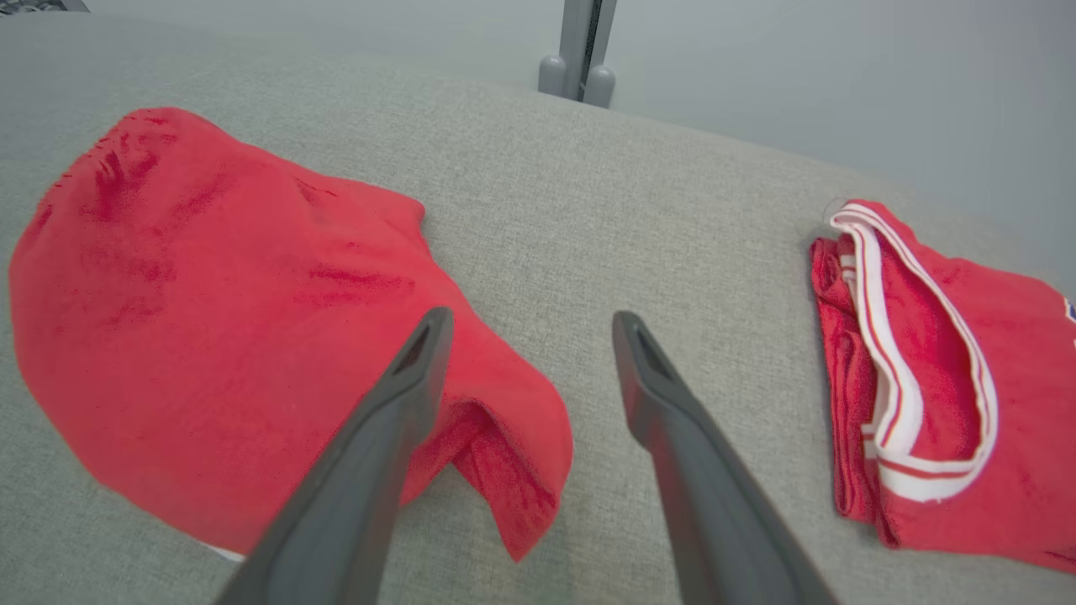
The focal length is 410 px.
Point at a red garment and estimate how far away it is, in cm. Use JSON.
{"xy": [229, 280], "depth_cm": 17.8}
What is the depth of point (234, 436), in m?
0.15
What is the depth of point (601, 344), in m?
0.21
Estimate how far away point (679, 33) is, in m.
0.50
